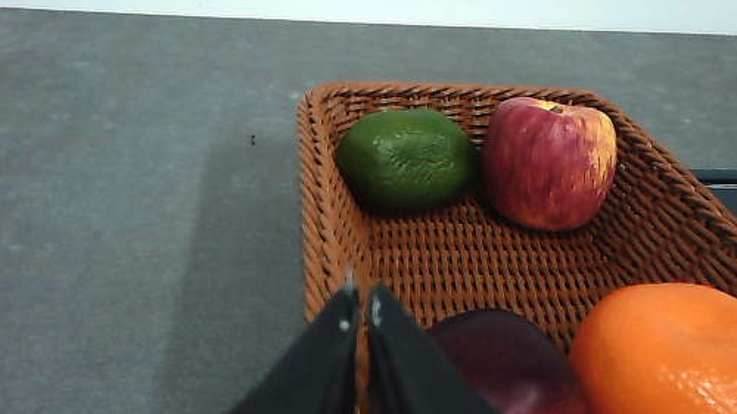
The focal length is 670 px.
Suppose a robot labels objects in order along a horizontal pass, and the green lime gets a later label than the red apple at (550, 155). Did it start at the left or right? right
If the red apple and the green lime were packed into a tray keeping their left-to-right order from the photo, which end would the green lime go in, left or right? left
